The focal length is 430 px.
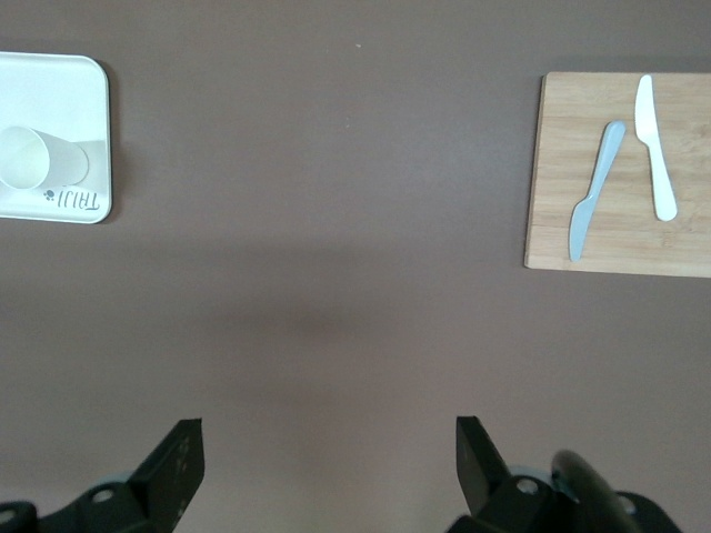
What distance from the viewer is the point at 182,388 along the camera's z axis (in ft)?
2.080

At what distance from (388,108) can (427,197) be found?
12.4cm

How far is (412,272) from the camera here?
0.579 meters

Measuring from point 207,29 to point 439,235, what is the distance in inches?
15.91

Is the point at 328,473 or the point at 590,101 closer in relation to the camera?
the point at 590,101

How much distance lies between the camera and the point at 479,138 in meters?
0.545

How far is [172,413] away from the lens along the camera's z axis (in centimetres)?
64.2

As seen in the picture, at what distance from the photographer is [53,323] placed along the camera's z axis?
0.636 meters

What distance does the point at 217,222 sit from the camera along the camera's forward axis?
0.591 m

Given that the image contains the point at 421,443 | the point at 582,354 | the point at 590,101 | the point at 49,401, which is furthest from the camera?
the point at 49,401

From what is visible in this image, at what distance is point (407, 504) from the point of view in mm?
634

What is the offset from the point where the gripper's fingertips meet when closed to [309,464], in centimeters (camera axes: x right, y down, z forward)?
(-6.2, 23.3, 47.3)

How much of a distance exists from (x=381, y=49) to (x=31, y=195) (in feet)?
1.717

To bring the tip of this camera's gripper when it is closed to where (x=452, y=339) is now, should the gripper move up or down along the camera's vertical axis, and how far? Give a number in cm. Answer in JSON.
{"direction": "down", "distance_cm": 3.8}

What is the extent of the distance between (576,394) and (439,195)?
1.087ft

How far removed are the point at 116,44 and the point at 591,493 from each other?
692 mm

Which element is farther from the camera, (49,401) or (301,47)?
(49,401)

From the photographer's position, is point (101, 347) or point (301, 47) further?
point (101, 347)

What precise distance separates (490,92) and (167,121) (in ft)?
1.395

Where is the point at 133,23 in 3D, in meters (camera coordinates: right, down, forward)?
(-0.294, -0.321, 0.559)

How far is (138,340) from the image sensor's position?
24.74 inches

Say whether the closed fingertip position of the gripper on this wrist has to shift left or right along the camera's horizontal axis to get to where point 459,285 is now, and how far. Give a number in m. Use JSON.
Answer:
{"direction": "right", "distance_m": 0.146}

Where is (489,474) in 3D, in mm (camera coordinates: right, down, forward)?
(35, 55, 113)

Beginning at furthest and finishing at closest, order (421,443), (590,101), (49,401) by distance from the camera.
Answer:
(49,401) → (421,443) → (590,101)

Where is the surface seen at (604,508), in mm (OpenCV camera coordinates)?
(55, 53, 94)

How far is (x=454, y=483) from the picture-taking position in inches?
24.50

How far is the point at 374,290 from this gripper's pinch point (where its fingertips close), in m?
0.426
